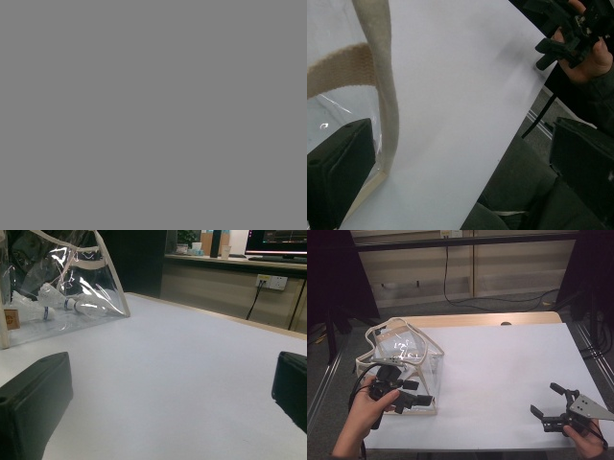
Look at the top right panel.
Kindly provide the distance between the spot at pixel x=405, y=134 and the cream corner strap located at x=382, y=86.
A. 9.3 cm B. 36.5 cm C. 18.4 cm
C
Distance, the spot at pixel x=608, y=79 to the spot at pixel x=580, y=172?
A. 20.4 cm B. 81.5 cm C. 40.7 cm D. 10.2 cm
C
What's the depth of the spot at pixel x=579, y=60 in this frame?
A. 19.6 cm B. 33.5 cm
B
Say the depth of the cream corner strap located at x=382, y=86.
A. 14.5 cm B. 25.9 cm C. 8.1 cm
C
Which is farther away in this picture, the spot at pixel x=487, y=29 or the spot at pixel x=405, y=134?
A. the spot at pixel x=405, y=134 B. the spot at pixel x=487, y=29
B
